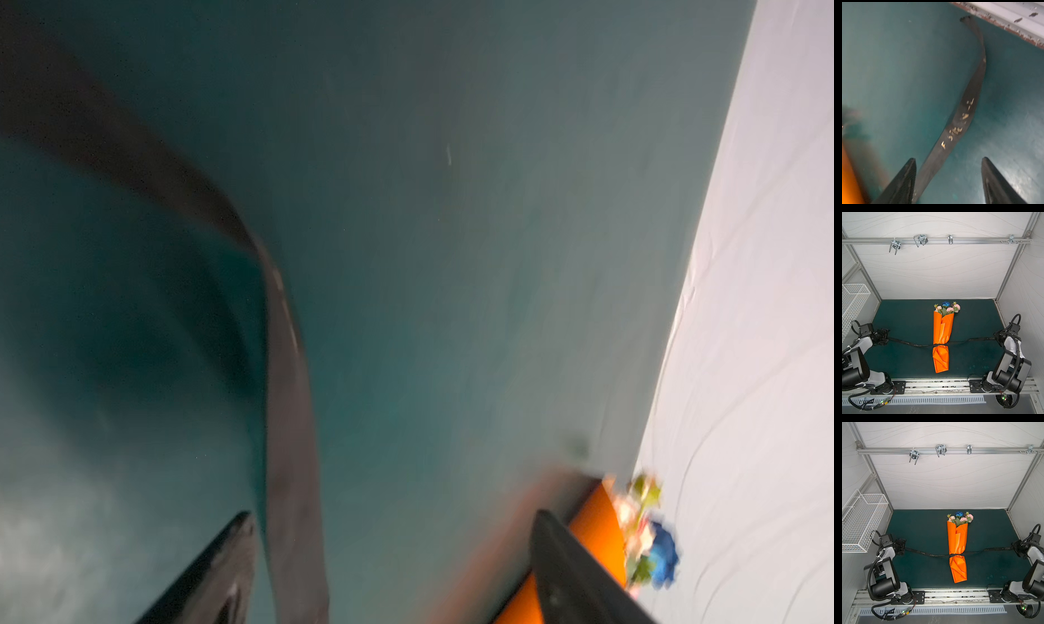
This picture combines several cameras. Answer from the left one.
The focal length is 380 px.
the ribbon at pixel (291, 406) distance from lens	0.124 m
gripper lateral delta to the ribbon at pixel (291, 406)	0.032 m left
